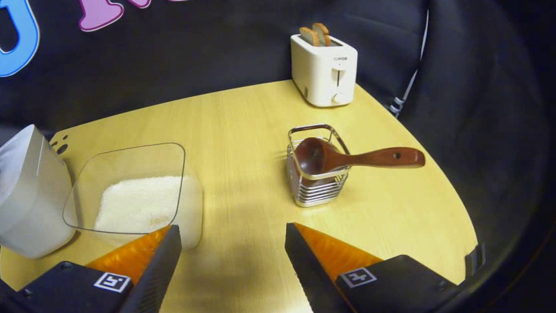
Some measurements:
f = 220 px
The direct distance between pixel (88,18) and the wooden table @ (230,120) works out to 45.2 cm.
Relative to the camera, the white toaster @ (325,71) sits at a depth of 43.2 cm.
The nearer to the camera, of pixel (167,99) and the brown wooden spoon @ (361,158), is the brown wooden spoon @ (361,158).
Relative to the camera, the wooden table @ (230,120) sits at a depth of 49.5 cm.
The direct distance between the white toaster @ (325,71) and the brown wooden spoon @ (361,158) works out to 29.8 cm.
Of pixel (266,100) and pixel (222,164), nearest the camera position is pixel (222,164).
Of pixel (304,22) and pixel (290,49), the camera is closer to pixel (304,22).
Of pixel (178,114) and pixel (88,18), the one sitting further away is pixel (178,114).
